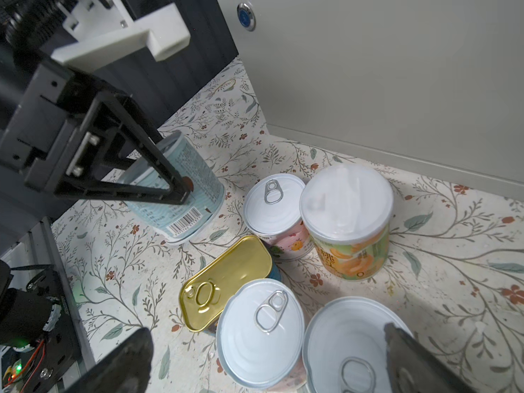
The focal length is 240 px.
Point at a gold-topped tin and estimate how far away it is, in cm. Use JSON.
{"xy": [244, 263], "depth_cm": 24.2}
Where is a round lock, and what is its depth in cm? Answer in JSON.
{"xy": [246, 15], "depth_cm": 27.3}
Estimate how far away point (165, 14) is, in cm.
16.2
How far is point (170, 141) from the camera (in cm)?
20.2
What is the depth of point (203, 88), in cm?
65.4
